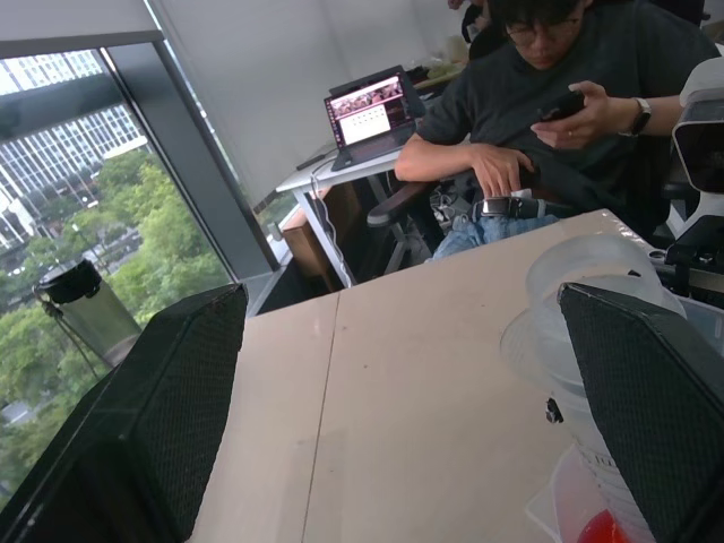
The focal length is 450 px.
Query: What is the Euclidean distance between the point at x=630, y=459 and the seated person at x=566, y=102? No need to be exact.
Result: About 80 centimeters.
Query: Which lies at a shorter distance from the camera: the point at x=672, y=317 or the point at x=311, y=347?
Result: The point at x=672, y=317.
Query: distance camera the seated person at x=566, y=102
No need to be exact.
Result: About 75 centimeters.
Query: Say which is nearer to the lens: the point at x=508, y=230 or the point at x=630, y=459.
Result: The point at x=630, y=459.
Query: What's the depth of the point at x=618, y=417 in this frame? No need to be exact.
Result: About 8 centimeters.
